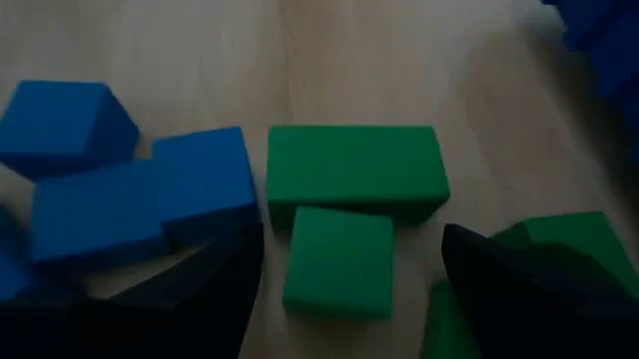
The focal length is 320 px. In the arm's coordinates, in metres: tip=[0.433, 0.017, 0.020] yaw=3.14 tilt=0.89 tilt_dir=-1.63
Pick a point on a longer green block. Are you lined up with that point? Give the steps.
Longer green block: at (354, 173)
Spot straight below the gripper: (353, 235)
Gap right in the image ≈ -0.001 m
Gap up in the image ≈ 0.017 m
Image right, in the arm's axes = (cos(yaw), sin(yaw)) = (cos(3.14), sin(3.14)) = (-1.000, 0.002)
Image up, in the arm's axes = (-sin(yaw), cos(yaw)) = (-0.002, -1.000)
Move = gap right · image right + gap up · image up = -0.001 · (-1.000, 0.002) + 0.017 · (-0.002, -1.000) = (0.001, -0.017) m
Goal = tip + move = (0.433, 0.017) + (0.001, -0.017) = (0.434, 0.000) m
Distance to move = √(0.001² + (-0.017)²) = 0.017 m
Lined up (within 0.02 m)? 0.017 < 0.02, so yes
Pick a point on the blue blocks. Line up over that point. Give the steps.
Blue blocks: at (141, 203)
Spot straight below the gripper: (353, 235)
Gap right in the image ≈ -0.068 m
Gap up in the image ≈ 0.006 m
Image right, in the arm's axes = (cos(yaw), sin(yaw)) = (cos(3.14), sin(3.14)) = (-1.000, 0.002)
Image up, in the arm's axes = (-sin(yaw), cos(yaw)) = (-0.002, -1.000)
Move = gap right · image right + gap up · image up = -0.068 · (-1.000, 0.002) + 0.006 · (-0.002, -1.000) = (0.068, -0.006) m
Goal = tip + move = (0.433, 0.017) + (0.068, -0.006) = (0.501, 0.011) m
Distance to move = √(0.068² + (-0.006)²) = 0.068 m
Lined up already (within 0.02 m)? 0.068 ≥ 0.02, so no
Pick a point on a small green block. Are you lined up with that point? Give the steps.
Small green block: at (338, 261)
Spot straight below the gripper: (353, 235)
Gap right in the image ≈ -0.006 m
Gap up in the image ≈ -0.012 m
Image right, in the arm's axes = (cos(yaw), sin(yaw)) = (cos(3.14), sin(3.14)) = (-1.000, 0.002)
Image up, in the arm's axes = (-sin(yaw), cos(yaw)) = (-0.002, -1.000)
Move = gap right · image right + gap up · image up = -0.006 · (-1.000, 0.002) + (-0.012) · (-0.002, -1.000) = (0.006, 0.012) m
Goal = tip + move = (0.433, 0.017) + (0.006, 0.012) = (0.439, 0.029) m
Distance to move = √(0.006² + 0.012²) = 0.013 m
Lined up (within 0.02 m)? 0.013 < 0.02, so yes
